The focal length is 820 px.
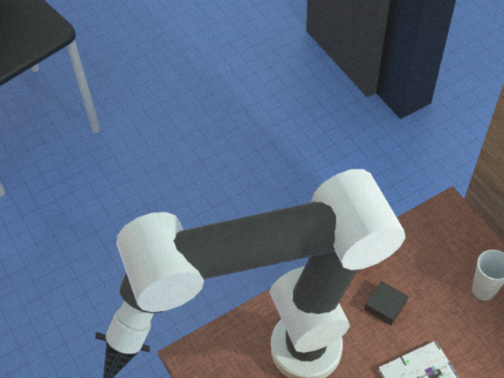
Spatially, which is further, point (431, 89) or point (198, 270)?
point (431, 89)

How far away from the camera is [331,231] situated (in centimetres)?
122.2

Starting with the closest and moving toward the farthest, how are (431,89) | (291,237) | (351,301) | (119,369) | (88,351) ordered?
(291,237) → (119,369) → (351,301) → (88,351) → (431,89)

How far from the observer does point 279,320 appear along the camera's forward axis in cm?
161.1

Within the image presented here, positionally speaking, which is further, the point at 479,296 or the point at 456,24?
the point at 456,24

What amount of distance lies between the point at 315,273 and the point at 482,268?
480 mm

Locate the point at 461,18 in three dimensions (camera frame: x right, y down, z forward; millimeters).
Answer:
(776, -633, 3033)

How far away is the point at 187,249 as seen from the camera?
123.2 cm

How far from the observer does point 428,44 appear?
251.0 centimetres

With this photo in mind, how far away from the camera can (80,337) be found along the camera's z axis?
2.355 metres

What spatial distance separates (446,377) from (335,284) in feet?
1.268

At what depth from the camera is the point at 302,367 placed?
5.091ft

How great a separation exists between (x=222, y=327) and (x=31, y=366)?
90.2 centimetres

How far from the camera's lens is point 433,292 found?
1671 mm

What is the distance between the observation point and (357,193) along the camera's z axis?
122.5 centimetres

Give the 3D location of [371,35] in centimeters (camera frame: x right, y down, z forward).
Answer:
(38.0, -48.8, 260.2)

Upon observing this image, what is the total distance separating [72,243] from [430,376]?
1.339 meters
